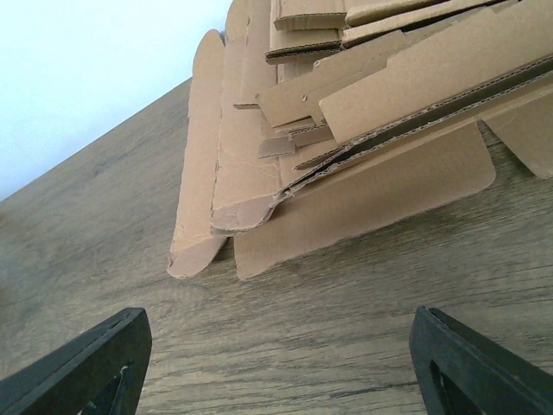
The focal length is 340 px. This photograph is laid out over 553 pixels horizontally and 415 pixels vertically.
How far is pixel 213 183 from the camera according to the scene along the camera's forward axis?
11.78 inches

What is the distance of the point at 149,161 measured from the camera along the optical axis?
40.0 centimetres

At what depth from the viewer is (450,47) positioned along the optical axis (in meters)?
0.159

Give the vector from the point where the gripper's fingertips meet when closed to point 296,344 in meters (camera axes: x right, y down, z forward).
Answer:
(0.011, 0.043, 0.095)

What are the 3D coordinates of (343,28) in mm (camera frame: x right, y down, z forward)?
(41, -106, 199)

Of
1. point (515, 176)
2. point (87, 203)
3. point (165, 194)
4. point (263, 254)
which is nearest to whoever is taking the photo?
point (515, 176)

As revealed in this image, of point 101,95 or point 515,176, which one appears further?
point 101,95

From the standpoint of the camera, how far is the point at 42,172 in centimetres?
62.8

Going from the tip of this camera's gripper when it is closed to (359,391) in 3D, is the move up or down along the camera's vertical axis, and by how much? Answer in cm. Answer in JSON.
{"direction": "down", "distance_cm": 5.4}

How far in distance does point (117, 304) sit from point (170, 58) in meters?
0.342

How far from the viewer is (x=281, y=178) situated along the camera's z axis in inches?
9.92

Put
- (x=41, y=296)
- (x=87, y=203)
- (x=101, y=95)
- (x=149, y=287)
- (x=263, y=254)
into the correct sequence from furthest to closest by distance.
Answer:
(x=101, y=95), (x=87, y=203), (x=41, y=296), (x=149, y=287), (x=263, y=254)

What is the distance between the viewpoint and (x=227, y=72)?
373mm

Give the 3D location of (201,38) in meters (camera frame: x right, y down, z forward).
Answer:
(-0.098, -0.227, 0.450)

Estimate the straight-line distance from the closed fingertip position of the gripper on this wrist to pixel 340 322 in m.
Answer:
0.099

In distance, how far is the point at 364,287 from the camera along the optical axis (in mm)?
186

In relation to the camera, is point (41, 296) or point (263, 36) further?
point (41, 296)

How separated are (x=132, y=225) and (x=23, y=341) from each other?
0.167m

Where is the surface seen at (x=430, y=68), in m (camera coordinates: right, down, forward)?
(0.077, -0.069, 0.165)

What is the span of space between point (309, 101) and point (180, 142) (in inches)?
8.80

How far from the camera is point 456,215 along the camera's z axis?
178mm

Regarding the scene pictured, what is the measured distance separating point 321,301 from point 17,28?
504mm

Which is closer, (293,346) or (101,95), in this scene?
(293,346)

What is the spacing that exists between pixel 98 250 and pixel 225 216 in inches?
8.06

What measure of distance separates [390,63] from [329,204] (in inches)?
3.42

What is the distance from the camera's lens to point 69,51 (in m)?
0.450

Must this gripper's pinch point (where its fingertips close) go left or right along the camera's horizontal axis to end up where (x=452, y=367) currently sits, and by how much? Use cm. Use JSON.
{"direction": "right", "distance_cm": 3.8}
